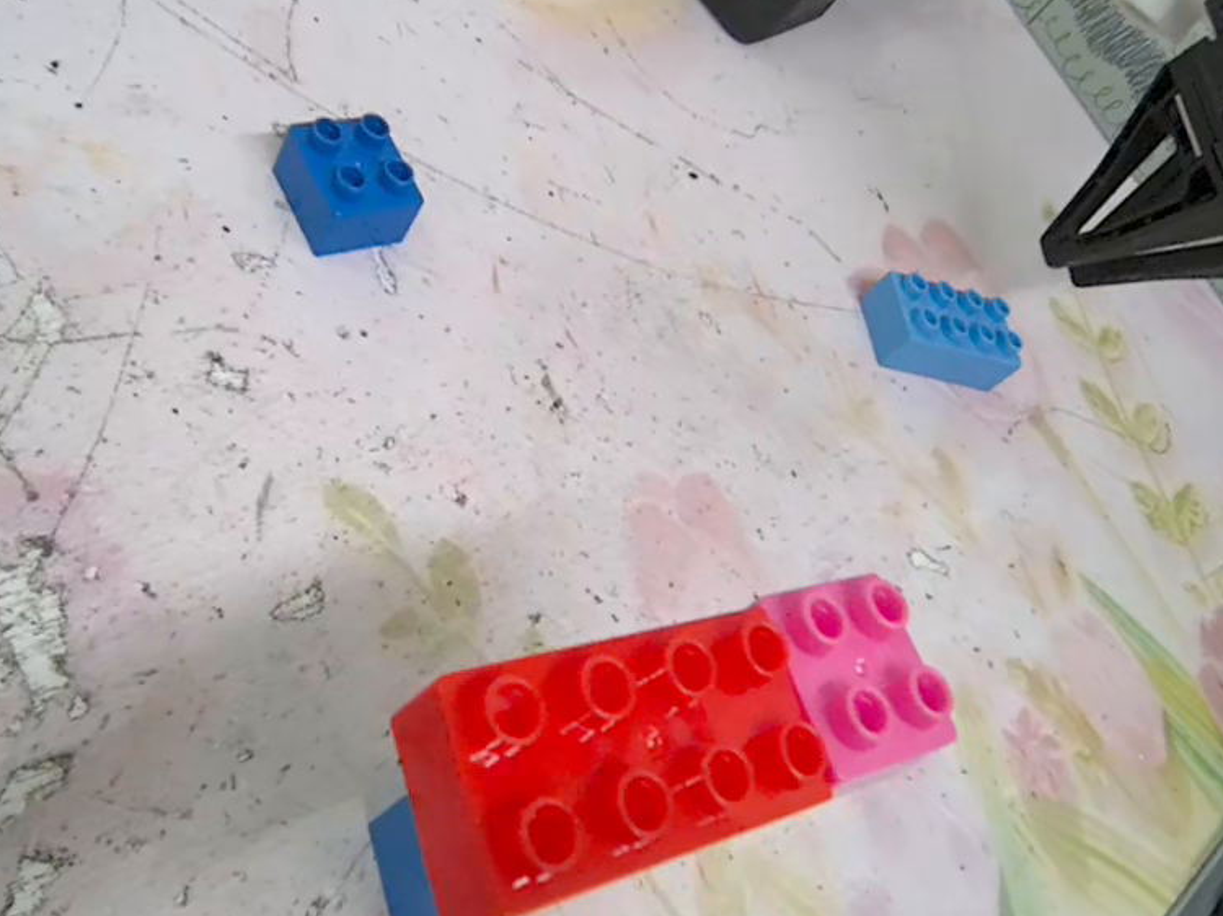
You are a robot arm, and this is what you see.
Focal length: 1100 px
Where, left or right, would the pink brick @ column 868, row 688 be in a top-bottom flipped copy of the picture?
Right.
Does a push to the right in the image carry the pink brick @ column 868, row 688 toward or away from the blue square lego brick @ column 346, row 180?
Away from.
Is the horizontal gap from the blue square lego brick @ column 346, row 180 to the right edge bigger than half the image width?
Yes.
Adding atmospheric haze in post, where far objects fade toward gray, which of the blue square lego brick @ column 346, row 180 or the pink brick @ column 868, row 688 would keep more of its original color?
The pink brick.
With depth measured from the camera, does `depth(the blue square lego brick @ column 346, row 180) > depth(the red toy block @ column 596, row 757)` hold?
Yes.
